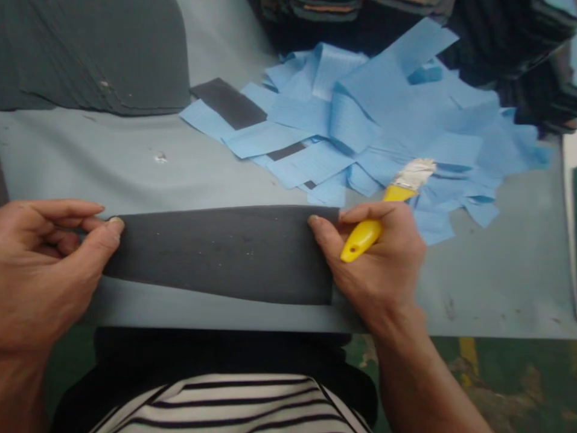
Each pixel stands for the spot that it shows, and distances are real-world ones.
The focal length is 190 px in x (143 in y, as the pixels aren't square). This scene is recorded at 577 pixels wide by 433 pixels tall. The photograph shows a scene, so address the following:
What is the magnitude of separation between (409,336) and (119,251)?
10.43 inches

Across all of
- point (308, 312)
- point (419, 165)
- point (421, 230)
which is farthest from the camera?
point (421, 230)

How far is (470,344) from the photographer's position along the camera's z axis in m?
1.402

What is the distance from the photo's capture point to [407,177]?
217mm

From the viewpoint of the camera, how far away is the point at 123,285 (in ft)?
0.469

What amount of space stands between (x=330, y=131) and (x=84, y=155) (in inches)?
10.75

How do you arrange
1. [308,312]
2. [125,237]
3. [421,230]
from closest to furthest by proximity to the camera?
[125,237], [308,312], [421,230]

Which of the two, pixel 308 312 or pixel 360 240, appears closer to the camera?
pixel 360 240

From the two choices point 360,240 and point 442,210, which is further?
point 442,210

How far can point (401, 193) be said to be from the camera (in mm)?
207

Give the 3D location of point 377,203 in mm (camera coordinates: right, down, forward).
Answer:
(71, -14, 179)

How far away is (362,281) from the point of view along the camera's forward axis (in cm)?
17.5

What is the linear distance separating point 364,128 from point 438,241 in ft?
0.684

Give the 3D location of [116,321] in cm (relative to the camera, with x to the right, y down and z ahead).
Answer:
(-15.4, 12.7, 14.1)

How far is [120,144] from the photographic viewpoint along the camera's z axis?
0.554 feet

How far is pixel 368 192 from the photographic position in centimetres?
26.2

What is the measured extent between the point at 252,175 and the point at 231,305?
0.180 metres

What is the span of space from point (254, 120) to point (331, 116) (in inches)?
3.70

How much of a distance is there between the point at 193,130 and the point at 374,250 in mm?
244

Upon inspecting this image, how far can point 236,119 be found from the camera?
0.722 feet

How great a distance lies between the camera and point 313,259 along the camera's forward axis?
209mm

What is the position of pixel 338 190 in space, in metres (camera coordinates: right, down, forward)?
(0.056, -0.040, 0.249)

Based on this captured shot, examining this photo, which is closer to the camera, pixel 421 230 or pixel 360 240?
pixel 360 240
